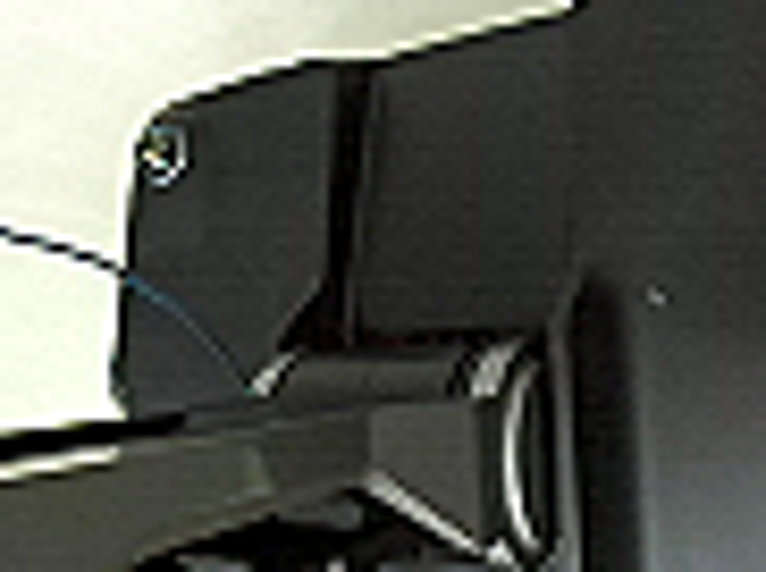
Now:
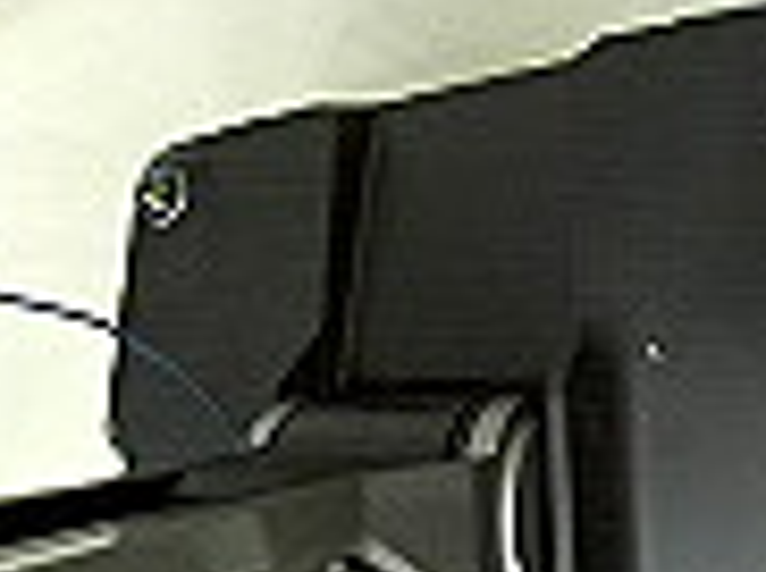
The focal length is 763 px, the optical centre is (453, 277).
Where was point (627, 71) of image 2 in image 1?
[630, 16]
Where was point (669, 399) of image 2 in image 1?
[670, 343]
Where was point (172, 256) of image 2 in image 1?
[173, 213]
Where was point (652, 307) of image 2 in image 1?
[652, 252]
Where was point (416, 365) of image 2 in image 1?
[420, 317]
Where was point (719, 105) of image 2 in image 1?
[720, 46]
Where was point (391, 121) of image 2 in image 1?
[391, 76]
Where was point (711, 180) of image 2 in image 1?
[712, 123]
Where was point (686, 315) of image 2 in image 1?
[687, 260]
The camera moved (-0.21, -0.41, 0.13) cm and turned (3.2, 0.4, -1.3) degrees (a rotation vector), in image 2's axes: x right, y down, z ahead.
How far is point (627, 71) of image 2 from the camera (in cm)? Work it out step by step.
Match in image 1: (630, 16)
Lens distortion: small
With the camera's turn undone = (630, 16) rotated by (-3.2, -0.4, 1.3) degrees = (627, 67)
Shift in y = 67 − 71 = -4 px, too small to triangulate
Estimated depth ≈ 47.6 cm
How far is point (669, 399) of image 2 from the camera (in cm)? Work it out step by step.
Match in image 1: (670, 343)
Lens distortion: small
With the camera's turn undone = (670, 343) rotated by (-3.2, -0.4, 1.3) degrees = (664, 391)
Shift in y = 391 − 399 = -8 px, too small to triangulate
Estimated depth ≈ 42.9 cm
